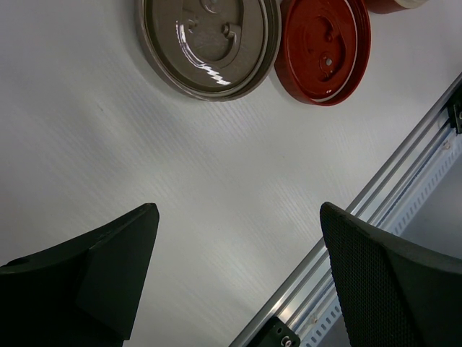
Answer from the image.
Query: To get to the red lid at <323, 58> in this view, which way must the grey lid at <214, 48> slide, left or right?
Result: right
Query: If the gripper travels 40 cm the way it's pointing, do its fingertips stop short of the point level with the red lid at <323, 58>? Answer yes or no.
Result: no
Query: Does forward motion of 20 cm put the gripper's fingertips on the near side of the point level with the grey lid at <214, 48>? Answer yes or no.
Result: no
